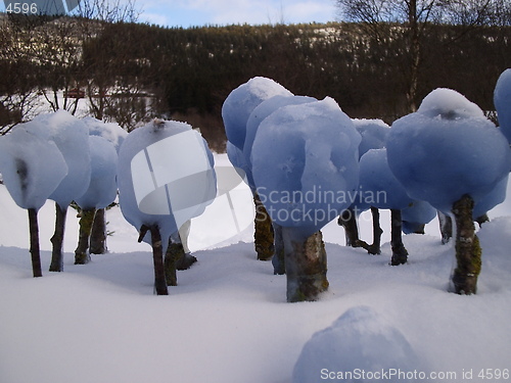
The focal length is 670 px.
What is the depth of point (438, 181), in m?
1.859
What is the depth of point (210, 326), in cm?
170.8
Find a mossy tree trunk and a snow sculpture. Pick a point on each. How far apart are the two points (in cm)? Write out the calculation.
Mossy tree trunk: pixel (466, 248), depth ~ 189.4 cm
Snow sculpture: pixel (305, 183), depth ~ 180.4 cm
Difference in the image plane ~ 49.5 cm
Depth difference = 189.4 - 180.4 = 9.0 cm
Distance = sqrt(difference in the image plane**2 + depth difference**2) = sqrt(49.5**2 + 9.0**2) = 50.3 cm
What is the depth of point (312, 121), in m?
1.839
